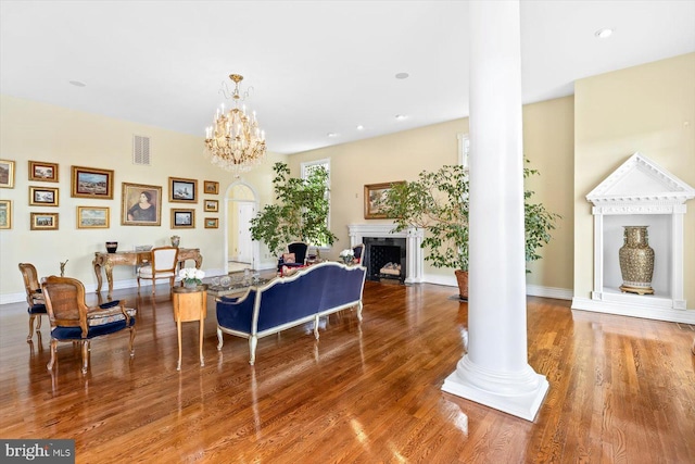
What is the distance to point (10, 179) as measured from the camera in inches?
223

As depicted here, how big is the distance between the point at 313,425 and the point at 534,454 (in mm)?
1364

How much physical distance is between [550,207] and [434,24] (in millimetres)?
4008

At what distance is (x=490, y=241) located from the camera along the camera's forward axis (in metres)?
2.51

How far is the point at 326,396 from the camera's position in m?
2.61

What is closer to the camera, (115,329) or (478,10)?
(478,10)

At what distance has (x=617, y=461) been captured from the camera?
187 centimetres

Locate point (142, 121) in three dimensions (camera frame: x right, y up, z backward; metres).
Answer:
(-4.37, 2.36, -7.00)

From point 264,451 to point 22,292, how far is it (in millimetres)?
6549

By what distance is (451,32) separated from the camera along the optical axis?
388 cm

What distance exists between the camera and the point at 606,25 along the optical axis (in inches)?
149

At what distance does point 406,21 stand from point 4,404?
16.5 ft

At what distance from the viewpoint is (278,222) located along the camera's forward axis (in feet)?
28.5

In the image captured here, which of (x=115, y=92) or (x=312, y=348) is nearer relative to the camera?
(x=312, y=348)

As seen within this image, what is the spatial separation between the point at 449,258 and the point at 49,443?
5334mm

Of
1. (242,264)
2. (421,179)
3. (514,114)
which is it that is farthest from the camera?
(242,264)

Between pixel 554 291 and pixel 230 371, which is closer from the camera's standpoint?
pixel 230 371

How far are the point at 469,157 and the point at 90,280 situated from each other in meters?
7.50

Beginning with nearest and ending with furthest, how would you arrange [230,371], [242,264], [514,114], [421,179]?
[514,114] → [230,371] → [421,179] → [242,264]

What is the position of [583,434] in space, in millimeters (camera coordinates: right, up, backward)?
(1517, -1297, -2107)

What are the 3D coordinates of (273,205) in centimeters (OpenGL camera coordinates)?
(-215, 75, -948)

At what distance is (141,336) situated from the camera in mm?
4023

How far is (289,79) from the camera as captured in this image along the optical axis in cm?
512
